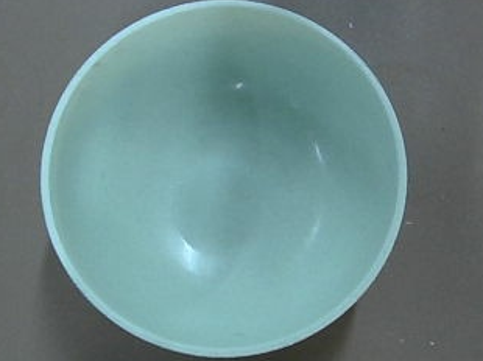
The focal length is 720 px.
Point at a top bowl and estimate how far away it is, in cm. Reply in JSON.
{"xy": [223, 154], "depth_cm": 32.0}
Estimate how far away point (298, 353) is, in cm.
30.8
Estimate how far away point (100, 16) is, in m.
0.34
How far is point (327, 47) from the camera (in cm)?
27.9
